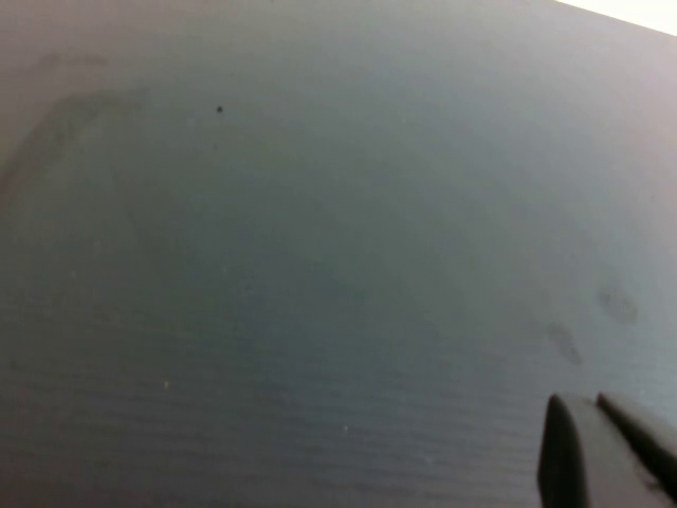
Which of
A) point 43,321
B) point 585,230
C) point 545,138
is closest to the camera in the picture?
point 43,321

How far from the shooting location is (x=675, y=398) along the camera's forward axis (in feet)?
0.586

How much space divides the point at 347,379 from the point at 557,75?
0.250m

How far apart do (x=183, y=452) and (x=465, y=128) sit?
0.185 metres

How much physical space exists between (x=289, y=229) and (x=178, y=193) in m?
0.033

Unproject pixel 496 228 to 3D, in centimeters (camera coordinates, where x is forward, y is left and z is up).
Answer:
(21.6, -5.6, 1.1)

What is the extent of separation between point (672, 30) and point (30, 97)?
467 mm

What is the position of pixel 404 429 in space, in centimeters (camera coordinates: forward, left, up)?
(14.6, -1.7, -3.8)

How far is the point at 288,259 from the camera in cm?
17.6

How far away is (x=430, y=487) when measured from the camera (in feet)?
0.449

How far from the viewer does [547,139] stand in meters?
0.277

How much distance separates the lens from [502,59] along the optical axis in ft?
1.087

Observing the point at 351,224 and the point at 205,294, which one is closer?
the point at 205,294

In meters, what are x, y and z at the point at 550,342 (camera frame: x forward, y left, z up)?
(0.181, -0.062, -0.023)

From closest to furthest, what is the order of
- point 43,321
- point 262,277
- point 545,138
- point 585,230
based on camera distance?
point 43,321, point 262,277, point 585,230, point 545,138

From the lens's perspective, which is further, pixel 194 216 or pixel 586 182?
pixel 586 182

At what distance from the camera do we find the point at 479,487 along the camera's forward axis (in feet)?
0.460

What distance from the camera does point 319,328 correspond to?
161 mm

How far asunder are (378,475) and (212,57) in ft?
0.580

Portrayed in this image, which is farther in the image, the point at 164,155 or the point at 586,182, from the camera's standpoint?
the point at 586,182

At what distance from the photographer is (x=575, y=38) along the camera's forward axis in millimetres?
391

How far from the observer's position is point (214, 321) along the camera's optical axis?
0.153 m

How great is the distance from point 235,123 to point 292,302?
0.271 ft
